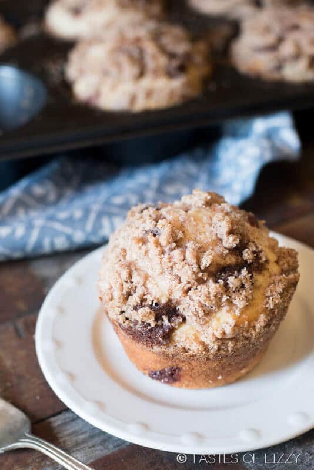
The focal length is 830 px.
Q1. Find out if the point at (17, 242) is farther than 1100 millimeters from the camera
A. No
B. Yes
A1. A. No

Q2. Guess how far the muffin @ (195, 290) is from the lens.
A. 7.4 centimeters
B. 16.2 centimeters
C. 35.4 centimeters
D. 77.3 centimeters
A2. C. 35.4 centimeters

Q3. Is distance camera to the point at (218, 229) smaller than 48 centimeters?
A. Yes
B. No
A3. A. Yes

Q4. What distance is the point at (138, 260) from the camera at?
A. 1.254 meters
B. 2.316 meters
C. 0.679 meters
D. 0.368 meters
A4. D. 0.368 meters

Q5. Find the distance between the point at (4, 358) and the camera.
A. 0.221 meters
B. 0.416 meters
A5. B. 0.416 meters

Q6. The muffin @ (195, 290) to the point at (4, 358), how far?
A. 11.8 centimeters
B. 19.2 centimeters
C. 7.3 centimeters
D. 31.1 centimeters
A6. A. 11.8 centimeters

